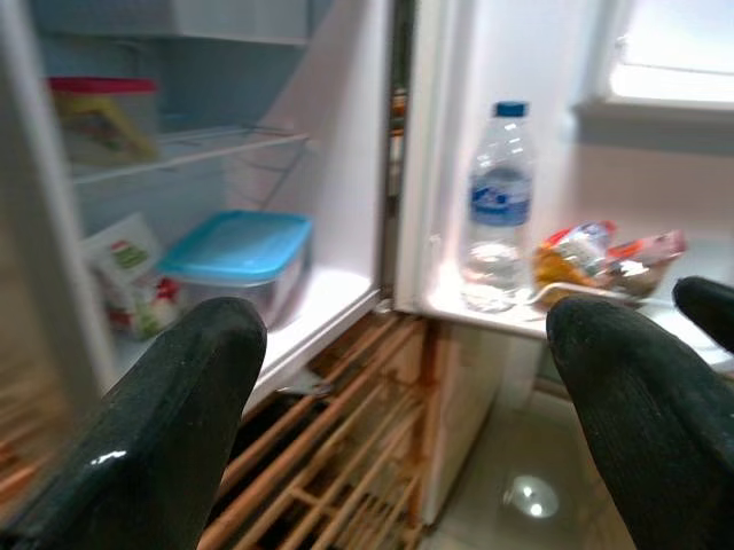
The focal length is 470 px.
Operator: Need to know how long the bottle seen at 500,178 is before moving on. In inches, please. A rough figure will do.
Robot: 9 in
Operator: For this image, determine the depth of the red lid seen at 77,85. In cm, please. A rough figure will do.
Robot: 35 cm
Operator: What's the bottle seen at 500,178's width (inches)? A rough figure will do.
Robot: 2 in
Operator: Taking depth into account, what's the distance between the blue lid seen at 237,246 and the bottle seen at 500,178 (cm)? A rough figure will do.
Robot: 29 cm
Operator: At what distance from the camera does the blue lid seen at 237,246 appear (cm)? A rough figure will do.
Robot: 51 cm
